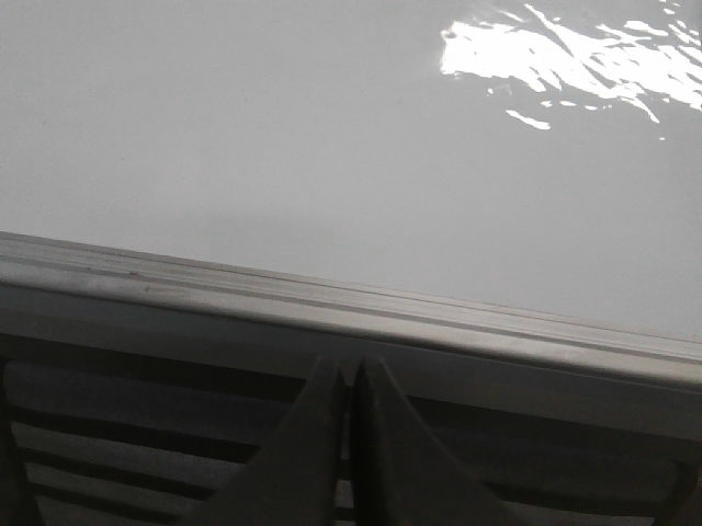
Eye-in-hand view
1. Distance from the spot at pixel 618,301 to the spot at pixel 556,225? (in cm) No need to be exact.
4cm
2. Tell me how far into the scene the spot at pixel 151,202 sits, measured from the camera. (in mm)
213mm
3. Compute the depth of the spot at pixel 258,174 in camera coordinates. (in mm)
214mm
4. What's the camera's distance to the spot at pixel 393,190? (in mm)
214mm
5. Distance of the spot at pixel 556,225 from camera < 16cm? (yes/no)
No
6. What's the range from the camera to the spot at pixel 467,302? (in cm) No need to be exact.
21cm
